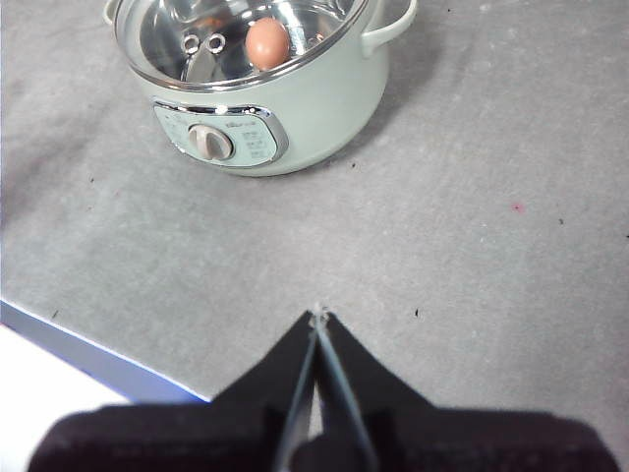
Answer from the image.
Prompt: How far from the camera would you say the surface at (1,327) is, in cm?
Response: 43.2

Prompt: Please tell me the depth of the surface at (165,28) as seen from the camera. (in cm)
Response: 42.9

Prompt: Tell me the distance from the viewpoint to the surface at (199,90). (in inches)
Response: 13.7

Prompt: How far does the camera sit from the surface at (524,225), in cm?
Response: 38.5

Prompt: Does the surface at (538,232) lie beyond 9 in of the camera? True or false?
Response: true

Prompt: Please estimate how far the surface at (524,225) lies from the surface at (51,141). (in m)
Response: 0.539

